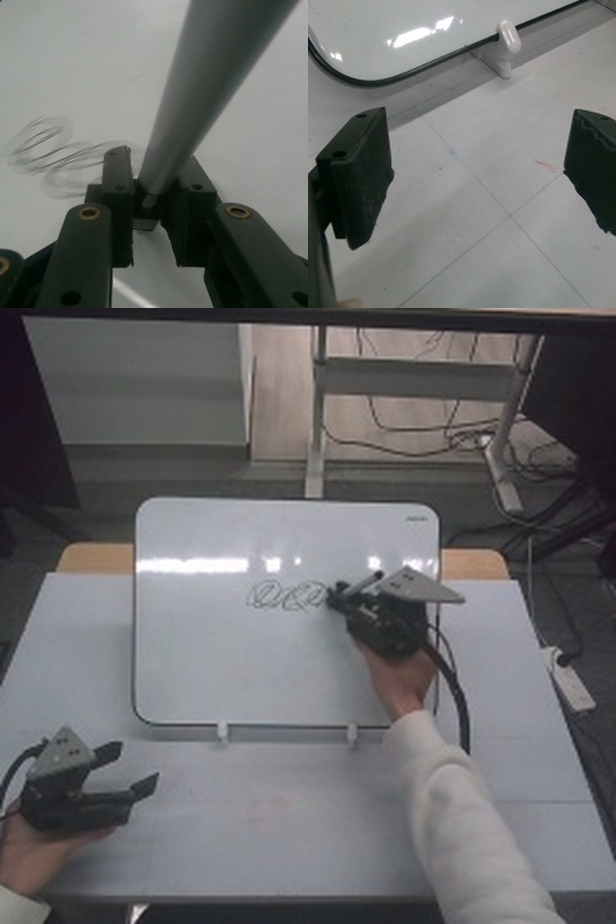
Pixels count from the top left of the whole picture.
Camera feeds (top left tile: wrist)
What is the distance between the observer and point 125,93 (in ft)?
0.498

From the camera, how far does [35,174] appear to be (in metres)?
0.156

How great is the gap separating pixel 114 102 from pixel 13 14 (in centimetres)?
17.0

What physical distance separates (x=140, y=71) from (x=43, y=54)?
9.1 cm

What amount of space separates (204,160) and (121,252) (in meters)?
0.058

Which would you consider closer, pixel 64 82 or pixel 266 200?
pixel 266 200

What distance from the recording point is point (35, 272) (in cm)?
6.1

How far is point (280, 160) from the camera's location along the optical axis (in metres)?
0.109

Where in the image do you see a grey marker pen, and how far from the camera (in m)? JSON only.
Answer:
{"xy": [196, 96], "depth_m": 0.051}

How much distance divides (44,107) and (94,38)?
2.18 inches

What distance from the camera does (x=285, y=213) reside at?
0.102 meters

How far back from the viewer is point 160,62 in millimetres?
150

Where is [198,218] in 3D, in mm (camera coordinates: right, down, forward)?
(12, 17, 76)

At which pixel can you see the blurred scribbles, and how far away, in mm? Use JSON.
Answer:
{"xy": [47, 150], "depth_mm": 159}

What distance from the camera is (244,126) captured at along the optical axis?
0.119m

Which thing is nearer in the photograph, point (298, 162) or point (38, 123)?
point (298, 162)

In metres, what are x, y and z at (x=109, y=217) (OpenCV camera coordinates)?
(-0.011, 0.016, 0.069)

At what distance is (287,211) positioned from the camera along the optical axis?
102 millimetres
